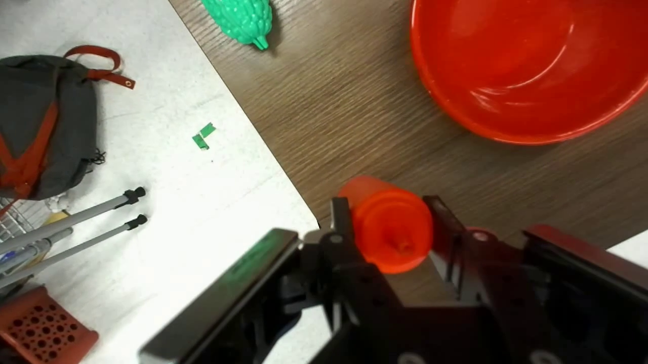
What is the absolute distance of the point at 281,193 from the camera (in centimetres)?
100.2

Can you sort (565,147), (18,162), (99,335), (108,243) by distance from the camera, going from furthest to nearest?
(99,335), (108,243), (18,162), (565,147)

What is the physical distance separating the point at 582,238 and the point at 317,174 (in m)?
0.227

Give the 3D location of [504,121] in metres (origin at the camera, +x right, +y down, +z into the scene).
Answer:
(0.127, -0.044, 0.262)

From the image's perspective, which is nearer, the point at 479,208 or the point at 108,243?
the point at 479,208

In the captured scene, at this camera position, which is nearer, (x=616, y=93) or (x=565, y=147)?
(x=616, y=93)

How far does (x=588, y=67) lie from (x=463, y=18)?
0.093 meters

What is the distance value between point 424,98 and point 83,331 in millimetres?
1293

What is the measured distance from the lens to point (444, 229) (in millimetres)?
135

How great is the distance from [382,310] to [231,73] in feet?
0.814

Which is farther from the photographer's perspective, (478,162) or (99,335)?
(99,335)

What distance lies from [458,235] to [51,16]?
118.0cm

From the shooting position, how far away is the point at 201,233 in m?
1.039

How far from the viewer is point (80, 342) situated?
3.661 feet

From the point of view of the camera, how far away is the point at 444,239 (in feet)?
0.442

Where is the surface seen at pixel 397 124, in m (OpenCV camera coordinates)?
(0.057, -0.046, 0.291)

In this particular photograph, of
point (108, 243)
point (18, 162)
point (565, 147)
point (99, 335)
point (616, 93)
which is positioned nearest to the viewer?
point (616, 93)

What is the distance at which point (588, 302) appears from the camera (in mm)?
100

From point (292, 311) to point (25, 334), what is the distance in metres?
1.295

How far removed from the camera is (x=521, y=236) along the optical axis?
31.0cm

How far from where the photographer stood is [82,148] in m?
0.954

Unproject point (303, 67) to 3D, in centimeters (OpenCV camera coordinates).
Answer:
(-1.6, -8.8, 28.4)

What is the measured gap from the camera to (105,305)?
1.126m
